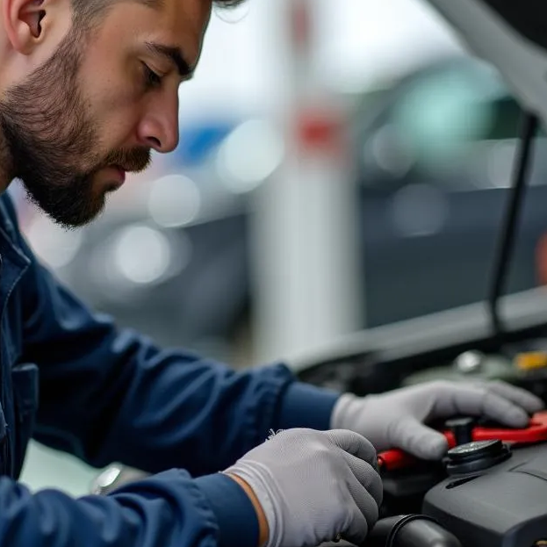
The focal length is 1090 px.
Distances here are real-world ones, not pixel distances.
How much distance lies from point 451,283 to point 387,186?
18.9 inches

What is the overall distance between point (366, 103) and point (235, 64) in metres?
3.72

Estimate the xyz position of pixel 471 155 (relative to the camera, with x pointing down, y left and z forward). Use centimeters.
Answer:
(-49, -83, 458)

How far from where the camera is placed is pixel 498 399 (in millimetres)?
1340

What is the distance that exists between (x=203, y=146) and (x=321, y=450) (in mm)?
5242

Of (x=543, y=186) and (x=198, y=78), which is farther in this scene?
(x=198, y=78)

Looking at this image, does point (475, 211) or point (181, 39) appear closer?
point (181, 39)

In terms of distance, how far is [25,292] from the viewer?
56.7 inches

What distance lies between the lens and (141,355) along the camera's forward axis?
4.96 feet

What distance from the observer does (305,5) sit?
397cm

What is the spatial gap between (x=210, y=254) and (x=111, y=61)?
3248 millimetres

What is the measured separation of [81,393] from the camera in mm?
1459

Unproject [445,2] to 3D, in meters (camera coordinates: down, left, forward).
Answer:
(-0.41, -0.26, 1.63)

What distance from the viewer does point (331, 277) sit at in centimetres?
426

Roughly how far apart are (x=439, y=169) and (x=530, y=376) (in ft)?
9.68

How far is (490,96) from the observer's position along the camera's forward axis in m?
4.74

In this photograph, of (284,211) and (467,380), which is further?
(284,211)

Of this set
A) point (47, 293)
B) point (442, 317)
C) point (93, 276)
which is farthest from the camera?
point (93, 276)

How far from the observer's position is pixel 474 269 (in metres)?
4.44

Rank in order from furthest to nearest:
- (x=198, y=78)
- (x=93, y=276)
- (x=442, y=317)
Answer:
1. (x=198, y=78)
2. (x=93, y=276)
3. (x=442, y=317)

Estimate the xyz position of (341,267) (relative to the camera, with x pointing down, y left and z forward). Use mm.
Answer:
(-24, -266, 4280)

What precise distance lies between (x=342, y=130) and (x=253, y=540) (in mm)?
3270

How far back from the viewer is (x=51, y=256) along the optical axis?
411 cm
